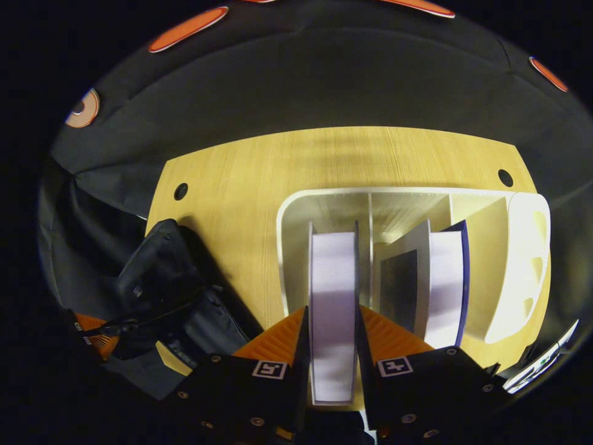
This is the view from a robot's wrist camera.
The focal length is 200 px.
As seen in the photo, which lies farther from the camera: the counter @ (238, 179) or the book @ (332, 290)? counter
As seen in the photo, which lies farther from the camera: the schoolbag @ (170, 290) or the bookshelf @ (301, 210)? schoolbag
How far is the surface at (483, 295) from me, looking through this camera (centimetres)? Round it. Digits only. 15
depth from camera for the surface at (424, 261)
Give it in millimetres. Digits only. 108
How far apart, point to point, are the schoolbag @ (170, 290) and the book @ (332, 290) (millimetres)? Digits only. 342
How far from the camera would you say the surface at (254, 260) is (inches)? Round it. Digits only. 14
